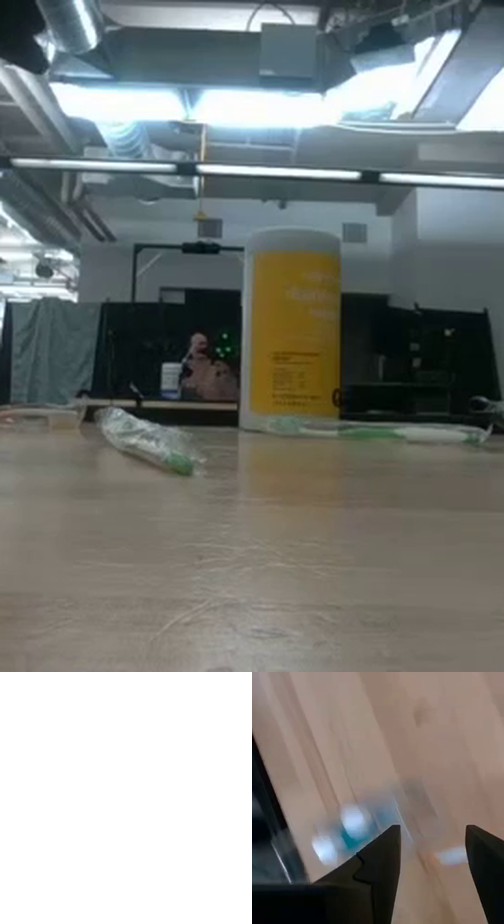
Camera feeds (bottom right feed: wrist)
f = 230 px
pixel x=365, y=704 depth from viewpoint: 305 mm
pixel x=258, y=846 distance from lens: 380 mm
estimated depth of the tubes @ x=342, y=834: 332 mm
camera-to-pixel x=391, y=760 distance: 298 mm
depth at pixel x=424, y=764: 283 mm
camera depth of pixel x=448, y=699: 266 mm
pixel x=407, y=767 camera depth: 291 mm
